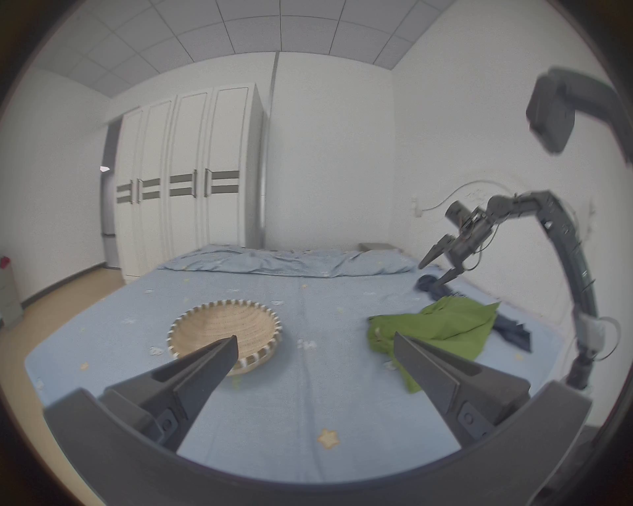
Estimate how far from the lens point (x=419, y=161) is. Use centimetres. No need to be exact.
Somewhere near 137 cm.

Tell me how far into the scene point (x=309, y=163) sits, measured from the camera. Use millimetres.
1778 mm or so.

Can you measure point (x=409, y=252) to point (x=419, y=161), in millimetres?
Roughly 890 mm in a straight line.

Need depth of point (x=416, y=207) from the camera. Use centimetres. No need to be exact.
Depth: 145 cm.

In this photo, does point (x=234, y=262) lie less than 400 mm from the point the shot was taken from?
no

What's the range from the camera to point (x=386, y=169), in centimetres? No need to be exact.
Point (x=386, y=169) sits about 188 cm away.

